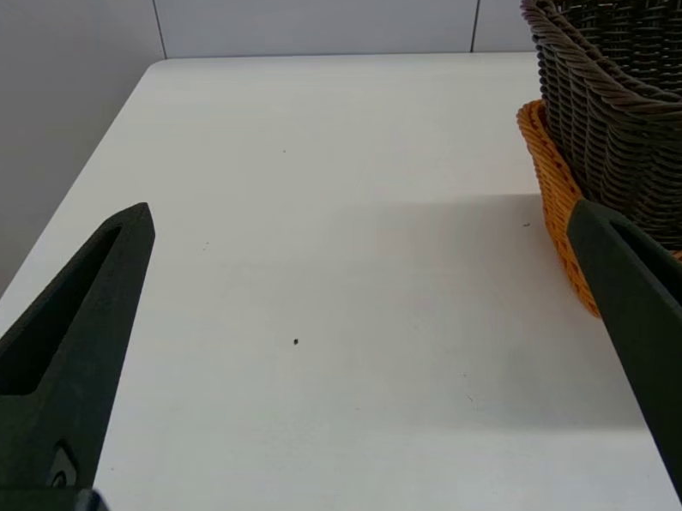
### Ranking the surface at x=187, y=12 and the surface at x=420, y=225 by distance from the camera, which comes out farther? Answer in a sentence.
The surface at x=187, y=12 is the farther one.

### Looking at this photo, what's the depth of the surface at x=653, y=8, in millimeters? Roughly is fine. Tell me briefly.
391 millimetres from the camera.

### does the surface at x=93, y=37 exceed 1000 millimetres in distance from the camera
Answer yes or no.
no

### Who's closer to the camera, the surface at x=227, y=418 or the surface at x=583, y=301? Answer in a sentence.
The surface at x=227, y=418 is nearer.

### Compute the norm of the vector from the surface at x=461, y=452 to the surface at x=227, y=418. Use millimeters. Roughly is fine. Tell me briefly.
Just about 134 millimetres.

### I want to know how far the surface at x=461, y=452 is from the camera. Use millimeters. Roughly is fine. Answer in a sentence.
It's about 310 millimetres away.

